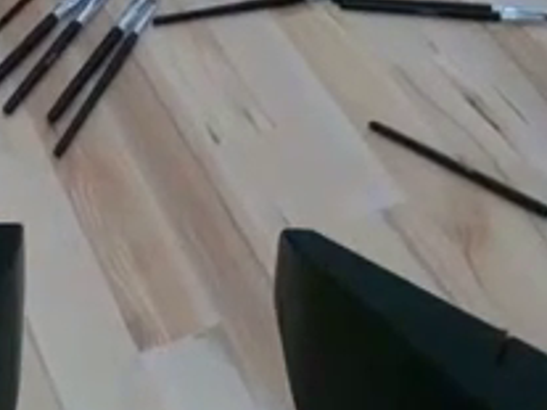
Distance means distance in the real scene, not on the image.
The distance of the spot at pixel (490, 141) from the spot at pixel (529, 294) is about 100mm.
The 3D distance between the spot at pixel (210, 228) and the spot at pixel (313, 75) comes to 135mm.
The distance from the camera to the spot at pixel (490, 141) is 542mm.
Relative to the camera, the spot at pixel (313, 75) sits at a depth of 544mm.
The camera depth at the spot at pixel (62, 1) is 534mm.
Along the depth axis, the spot at pixel (482, 141) lies beyond the spot at pixel (210, 228) by 76mm.
The estimated depth of the spot at pixel (181, 355) from the camera is 421mm.
